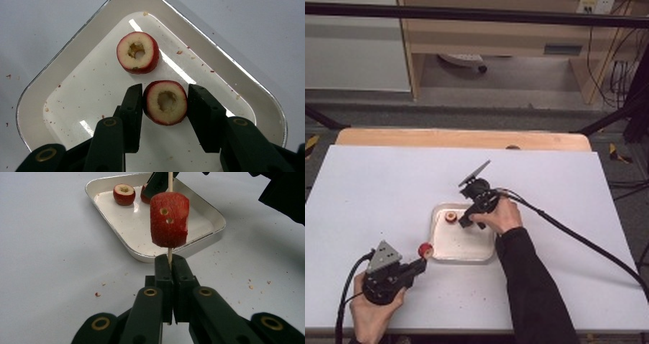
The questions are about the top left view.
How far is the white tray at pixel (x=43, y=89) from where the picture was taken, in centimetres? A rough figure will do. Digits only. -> 13
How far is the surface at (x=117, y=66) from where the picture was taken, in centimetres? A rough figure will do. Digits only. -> 13
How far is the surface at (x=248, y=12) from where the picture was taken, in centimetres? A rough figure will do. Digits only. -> 11
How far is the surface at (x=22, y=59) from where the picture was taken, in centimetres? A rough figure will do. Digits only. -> 15
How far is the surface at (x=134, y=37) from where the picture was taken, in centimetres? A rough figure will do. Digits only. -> 11
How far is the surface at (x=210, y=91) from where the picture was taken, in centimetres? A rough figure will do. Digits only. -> 11
